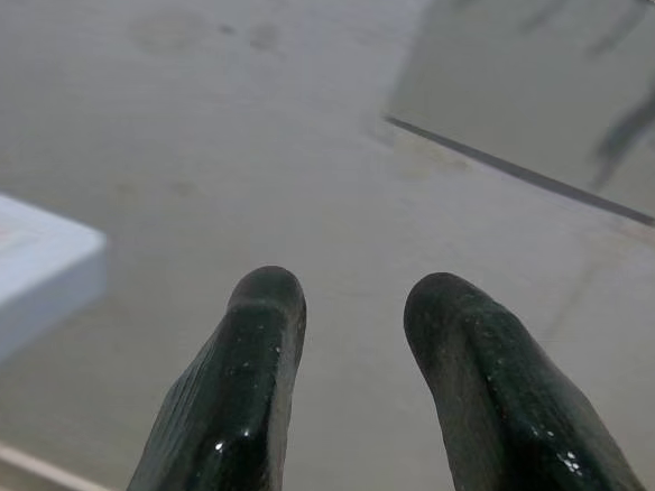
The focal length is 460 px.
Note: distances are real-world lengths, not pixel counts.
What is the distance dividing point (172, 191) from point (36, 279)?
10.60 inches

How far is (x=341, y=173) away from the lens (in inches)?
19.14

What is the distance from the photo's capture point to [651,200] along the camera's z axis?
45.2 centimetres

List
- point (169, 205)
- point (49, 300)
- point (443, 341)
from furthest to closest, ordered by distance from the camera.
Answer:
1. point (169, 205)
2. point (49, 300)
3. point (443, 341)

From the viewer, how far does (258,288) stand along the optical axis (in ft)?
0.283

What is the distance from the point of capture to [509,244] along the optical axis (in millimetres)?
488

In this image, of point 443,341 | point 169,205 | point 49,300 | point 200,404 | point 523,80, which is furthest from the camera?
point 169,205

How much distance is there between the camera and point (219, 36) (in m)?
0.457

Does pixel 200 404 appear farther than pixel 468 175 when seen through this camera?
No

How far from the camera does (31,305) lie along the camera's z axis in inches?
10.41

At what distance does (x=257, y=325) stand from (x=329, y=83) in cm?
42.3

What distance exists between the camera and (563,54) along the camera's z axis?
0.417 m

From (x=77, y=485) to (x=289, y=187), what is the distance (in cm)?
70.9

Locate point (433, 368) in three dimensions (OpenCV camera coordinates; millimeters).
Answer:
(21, 24, 90)

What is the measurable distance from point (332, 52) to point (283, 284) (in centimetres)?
40.5

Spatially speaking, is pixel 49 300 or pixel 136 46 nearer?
pixel 49 300

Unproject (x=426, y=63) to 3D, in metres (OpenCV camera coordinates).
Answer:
(0.095, -0.174, 0.437)

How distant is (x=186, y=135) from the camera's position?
0.497 meters

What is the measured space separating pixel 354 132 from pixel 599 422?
43.1cm

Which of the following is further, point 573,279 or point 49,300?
point 573,279

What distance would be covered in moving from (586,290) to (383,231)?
0.231 m

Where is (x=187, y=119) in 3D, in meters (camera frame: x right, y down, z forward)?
(-0.150, -0.136, 0.491)

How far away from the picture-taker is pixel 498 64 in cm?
42.7
